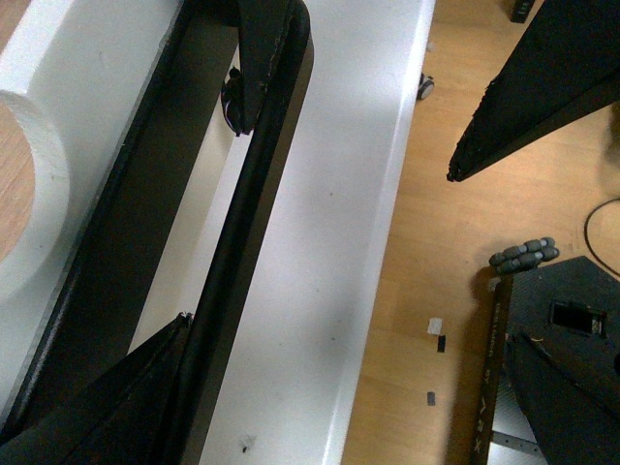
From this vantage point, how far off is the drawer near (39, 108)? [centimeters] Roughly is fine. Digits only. 7
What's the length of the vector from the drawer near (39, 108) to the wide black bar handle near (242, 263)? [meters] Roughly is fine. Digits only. 0.05
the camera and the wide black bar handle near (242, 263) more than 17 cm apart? Nope.
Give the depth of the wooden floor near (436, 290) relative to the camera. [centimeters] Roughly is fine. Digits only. 97
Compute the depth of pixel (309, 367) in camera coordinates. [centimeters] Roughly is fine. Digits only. 24
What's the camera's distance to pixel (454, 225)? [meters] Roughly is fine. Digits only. 1.01
